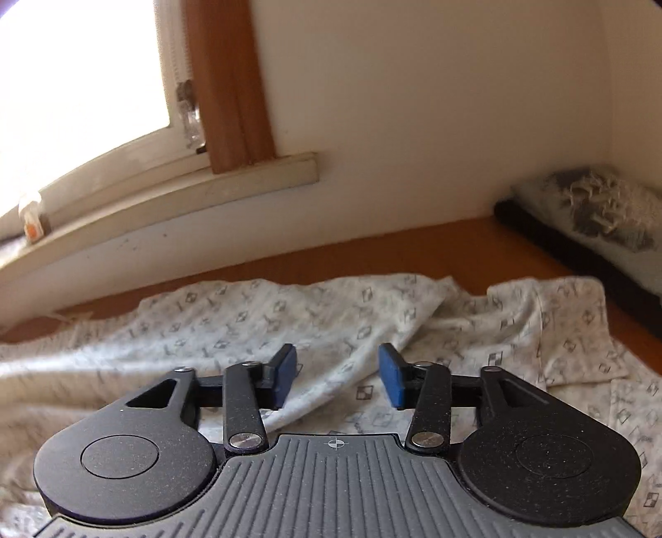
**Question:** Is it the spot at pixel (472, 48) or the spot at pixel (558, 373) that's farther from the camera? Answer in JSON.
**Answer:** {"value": "spot at pixel (472, 48)"}

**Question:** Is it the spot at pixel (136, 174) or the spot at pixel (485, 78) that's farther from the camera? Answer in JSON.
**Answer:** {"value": "spot at pixel (136, 174)"}

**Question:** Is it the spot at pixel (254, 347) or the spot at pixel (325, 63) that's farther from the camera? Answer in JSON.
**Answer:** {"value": "spot at pixel (325, 63)"}

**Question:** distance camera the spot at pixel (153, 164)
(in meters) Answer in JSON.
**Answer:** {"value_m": 0.371}

